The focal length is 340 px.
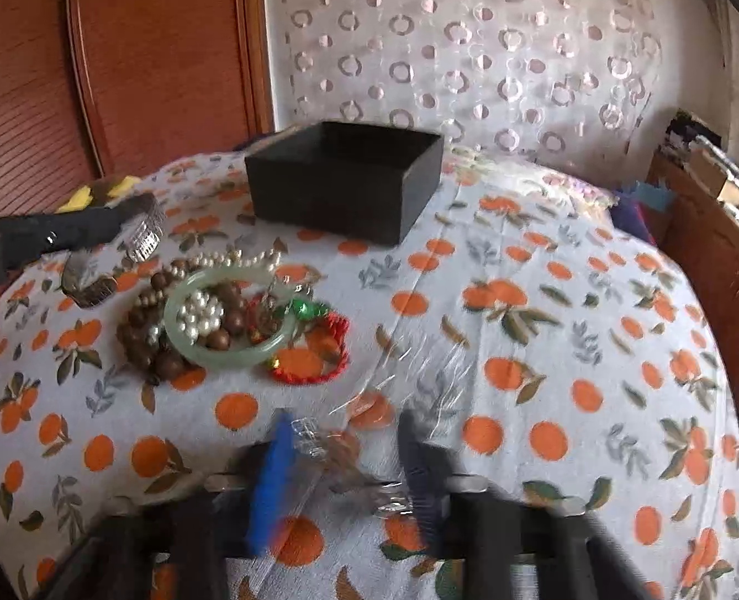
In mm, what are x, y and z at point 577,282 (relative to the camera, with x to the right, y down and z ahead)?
(158, -17, 223)

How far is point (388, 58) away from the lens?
1.68m

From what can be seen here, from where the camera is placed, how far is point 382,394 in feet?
0.50

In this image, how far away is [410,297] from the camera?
0.664 ft

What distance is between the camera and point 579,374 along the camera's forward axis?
163mm

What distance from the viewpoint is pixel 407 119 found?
6.288ft

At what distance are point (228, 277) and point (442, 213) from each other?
183 millimetres

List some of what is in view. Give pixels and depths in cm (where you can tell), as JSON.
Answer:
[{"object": "red bracelet", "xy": [330, 350]}, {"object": "jade bangle", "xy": [225, 317]}, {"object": "wooden headboard", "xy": [153, 63]}, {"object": "silver hair fork", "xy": [347, 460], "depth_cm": 12.7}]

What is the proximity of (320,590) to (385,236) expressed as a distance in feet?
0.69

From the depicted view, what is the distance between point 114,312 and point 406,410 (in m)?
0.20

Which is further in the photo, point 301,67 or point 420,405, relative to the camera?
point 301,67

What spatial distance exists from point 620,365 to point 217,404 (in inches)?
9.11

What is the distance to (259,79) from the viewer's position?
3.955ft

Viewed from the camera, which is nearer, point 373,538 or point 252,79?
point 373,538

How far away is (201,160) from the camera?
0.42 metres

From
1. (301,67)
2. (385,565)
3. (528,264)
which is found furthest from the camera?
(301,67)

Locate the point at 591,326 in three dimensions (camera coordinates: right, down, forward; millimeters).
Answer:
(147, 13, 190)

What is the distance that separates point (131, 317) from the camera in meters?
0.17
